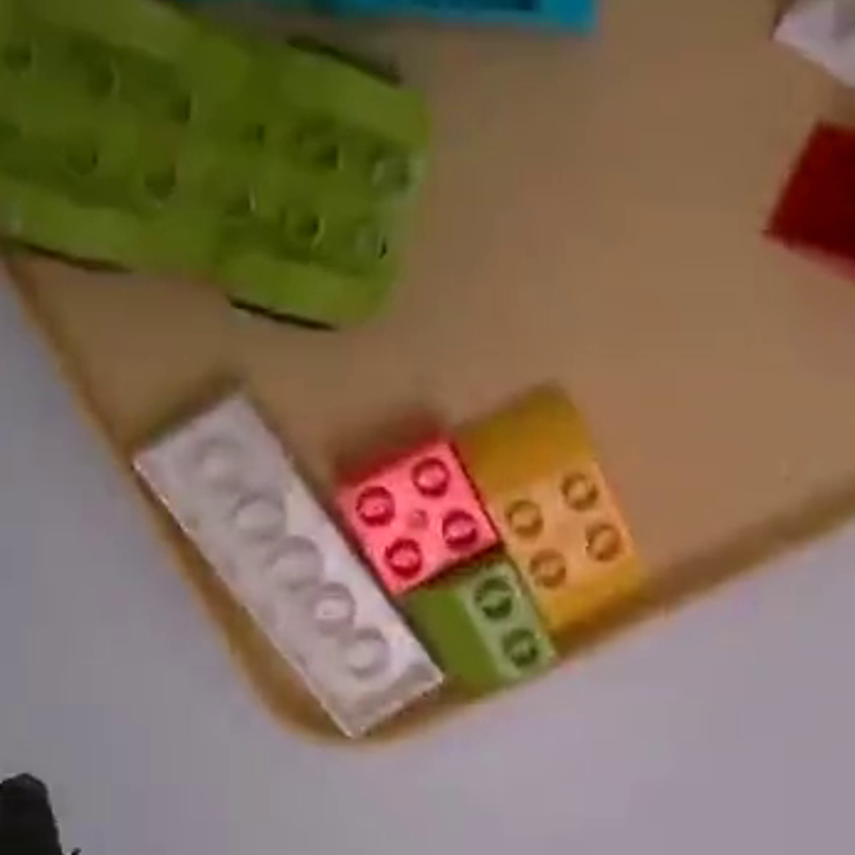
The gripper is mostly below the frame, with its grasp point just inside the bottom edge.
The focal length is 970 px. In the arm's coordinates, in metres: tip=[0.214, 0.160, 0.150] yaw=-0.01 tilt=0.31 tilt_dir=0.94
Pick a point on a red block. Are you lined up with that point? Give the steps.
Red block: pixel (416, 515)
Spot straight below the gripper: (416, 483)
Gap right in the picture ≈ -0.001 m
Gap up in the picture ≈ -0.009 m
Picture right, in the arm's axes = (cos(yaw), sin(yaw)) = (cos(-0.01), sin(-0.01)) = (1.000, -0.010)
Picture up, in the arm's axes = (-sin(yaw), cos(yaw)) = (0.010, 1.000)
Move = gap right * picture right + gap up * picture up = -0.001 * (1.000, -0.010) + (-0.009) * (0.010, 1.000) = (-0.001, -0.009) m
New position = tip + move = (0.214, 0.160) + (-0.001, -0.009) = (0.213, 0.151) m
Distance to move = sqrt((-0.001)^2 + (-0.009)^2) = 0.009 m
Lined up (within 0.02 m)? 0.009 < 0.02, so yes
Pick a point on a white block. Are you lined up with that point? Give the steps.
White block: pixel (223, 478)
Spot straight below the gripper: (416, 483)
Gap right in the picture ≈ -0.049 m
Gap up in the picture ≈ 0.002 m
Picture right, in the arm's axes = (cos(yaw), sin(yaw)) = (cos(-0.01), sin(-0.01)) = (1.000, -0.010)
Picture up, in the arm's axes = (-sin(yaw), cos(yaw)) = (0.010, 1.000)
Move = gap right * picture right + gap up * picture up = -0.049 * (1.000, -0.010) + 0.002 * (0.010, 1.000) = (-0.049, 0.002) m
New position = tip + move = (0.214, 0.160) + (-0.049, 0.002) = (0.165, 0.162) m
Distance to move = sqrt((-0.049)^2 + 0.002^2) = 0.049 m
Lined up (within 0.02 m)? 0.049 >= 0.02, so no
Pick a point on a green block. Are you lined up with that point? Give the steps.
Green block: pixel (151, 139)
Spot straight below the gripper: (416, 483)
Gap right in the picture ≈ -0.056 m
Gap up in the picture ≈ 0.082 m
Picture right, in the arm's axes = (cos(yaw), sin(yaw)) = (cos(-0.01), sin(-0.01)) = (1.000, -0.010)
Picture up, in the arm's axes = (-sin(yaw), cos(yaw)) = (0.010, 1.000)
Move = gap right * picture right + gap up * picture up = -0.056 * (1.000, -0.010) + 0.082 * (0.010, 1.000) = (-0.055, 0.083) m
New position = tip + move = (0.214, 0.160) + (-0.055, 0.083) = (0.159, 0.243) m
Distance to move = sqrt((-0.055)^2 + 0.083^2) = 0.100 m
Lined up (within 0.02 m)? 0.100 >= 0.02, so no
